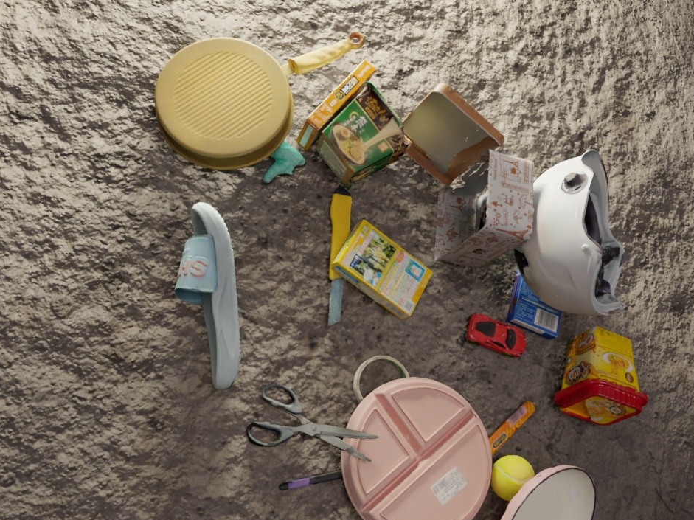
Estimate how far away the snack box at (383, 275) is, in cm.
101.5
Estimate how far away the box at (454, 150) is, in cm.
103.7
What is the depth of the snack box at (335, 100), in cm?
104.7
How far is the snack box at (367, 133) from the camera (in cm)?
103.1
